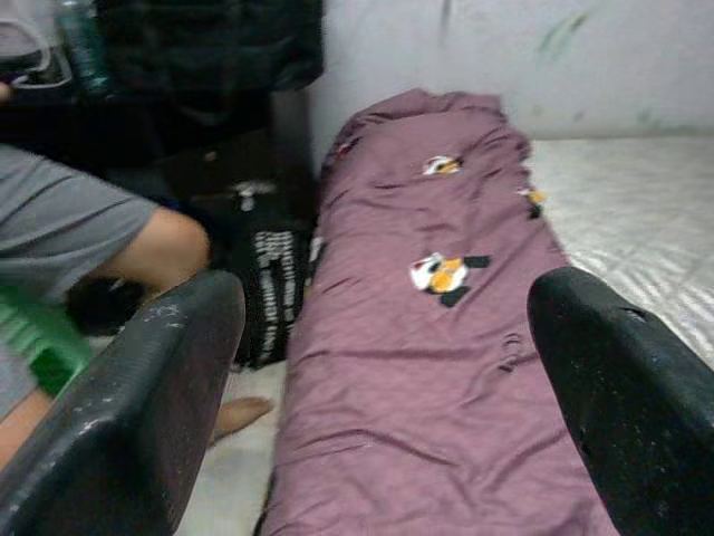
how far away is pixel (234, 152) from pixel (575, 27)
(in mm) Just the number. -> 923
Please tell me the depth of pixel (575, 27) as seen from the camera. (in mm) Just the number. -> 1168
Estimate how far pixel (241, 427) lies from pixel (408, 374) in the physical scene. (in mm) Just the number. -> 580
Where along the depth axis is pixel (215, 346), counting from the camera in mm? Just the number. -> 86
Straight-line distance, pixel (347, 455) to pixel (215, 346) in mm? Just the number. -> 429
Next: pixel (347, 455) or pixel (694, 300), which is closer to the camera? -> pixel (347, 455)
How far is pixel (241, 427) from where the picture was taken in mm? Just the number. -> 994
